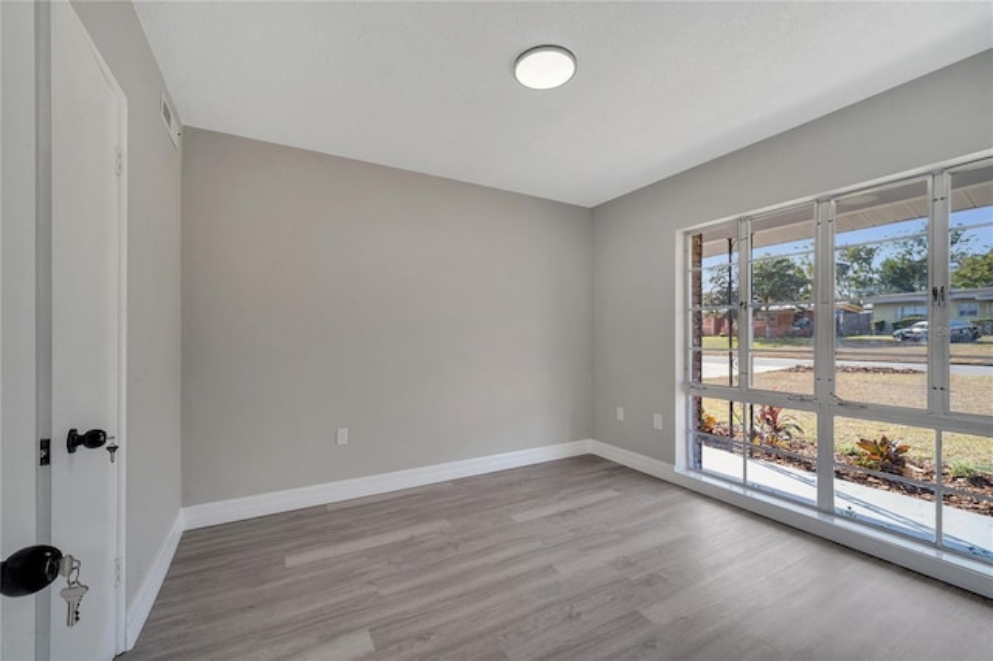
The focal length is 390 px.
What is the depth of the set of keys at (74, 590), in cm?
74.9
